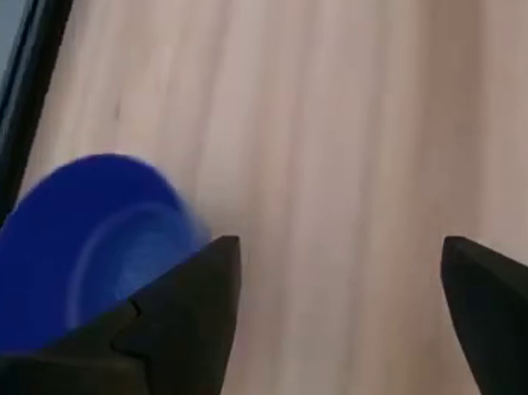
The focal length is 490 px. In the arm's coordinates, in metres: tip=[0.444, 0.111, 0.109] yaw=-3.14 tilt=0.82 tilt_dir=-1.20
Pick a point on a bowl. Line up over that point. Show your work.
Bowl: at (77, 264)
Going straight down, the gripper lands at: (425, 321)
Offset right in the image ≈ -0.180 m
Offset up in the image ≈ 0.035 m
Image right, in the arm's axes = (cos(yaw), sin(yaw)) = (cos(-3.14), sin(-3.14)) = (-1.000, -0.002)
Image up, in the arm's axes = (-sin(yaw), cos(yaw)) = (0.002, -1.000)
Move = offset right × image right + offset up × image up = -0.180 × (-1.000, -0.002) + 0.035 × (0.002, -1.000) = (0.180, -0.035) m
Goal = tip + move = (0.444, 0.111) + (0.180, -0.035) = (0.624, 0.076) m
Distance to move = √(0.180² + (-0.035)²) = 0.183 m
Lined up before moving (within 0.02 m)? 0.183 ≥ 0.02, so no
